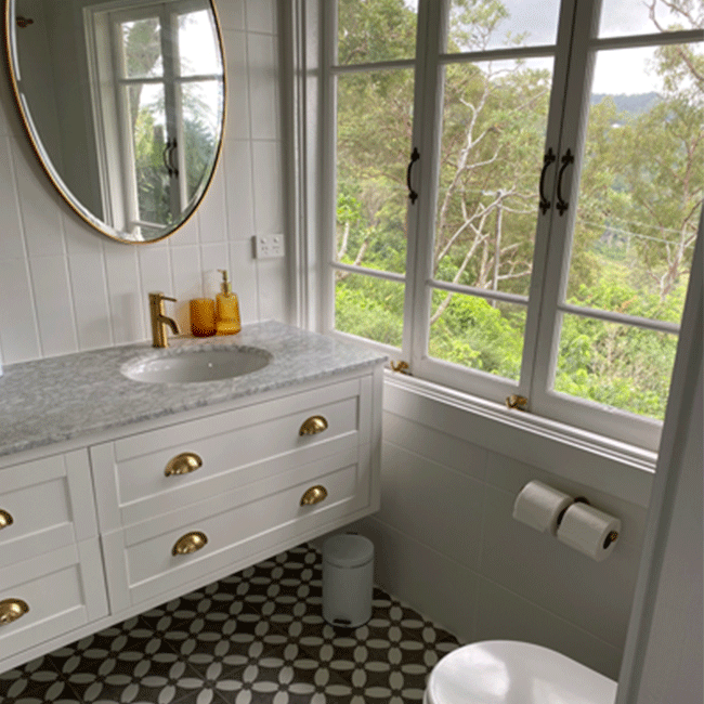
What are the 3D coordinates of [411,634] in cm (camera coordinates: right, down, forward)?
(18, 87, 206)

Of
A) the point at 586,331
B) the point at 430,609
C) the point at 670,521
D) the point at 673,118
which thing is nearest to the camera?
the point at 670,521

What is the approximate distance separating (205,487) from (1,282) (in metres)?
0.75

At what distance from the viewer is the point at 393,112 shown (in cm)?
197

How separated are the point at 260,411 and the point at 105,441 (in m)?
0.38

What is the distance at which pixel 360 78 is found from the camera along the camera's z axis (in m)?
2.04

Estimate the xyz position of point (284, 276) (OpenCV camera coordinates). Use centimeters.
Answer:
(-23, -26, 229)

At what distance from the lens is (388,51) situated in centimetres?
194

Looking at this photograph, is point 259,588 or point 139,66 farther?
point 259,588

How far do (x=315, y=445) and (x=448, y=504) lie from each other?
1.52 ft

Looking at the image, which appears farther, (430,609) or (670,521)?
(430,609)

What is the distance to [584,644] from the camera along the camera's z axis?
171 centimetres

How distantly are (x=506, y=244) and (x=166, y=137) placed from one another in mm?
1017

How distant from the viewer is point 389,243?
207 centimetres

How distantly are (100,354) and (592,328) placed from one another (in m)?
1.32

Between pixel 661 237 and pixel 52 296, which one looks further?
pixel 52 296

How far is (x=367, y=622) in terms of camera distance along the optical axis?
2109 millimetres

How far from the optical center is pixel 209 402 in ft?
5.02

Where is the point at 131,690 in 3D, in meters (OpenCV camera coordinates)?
(-0.61, 0.93, 1.83)

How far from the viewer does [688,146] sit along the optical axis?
4.52 feet

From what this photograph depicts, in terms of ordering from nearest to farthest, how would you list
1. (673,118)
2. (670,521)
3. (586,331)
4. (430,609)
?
1. (670,521)
2. (673,118)
3. (586,331)
4. (430,609)

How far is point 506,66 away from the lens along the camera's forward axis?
1.68m

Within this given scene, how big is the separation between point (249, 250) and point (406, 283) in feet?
1.77
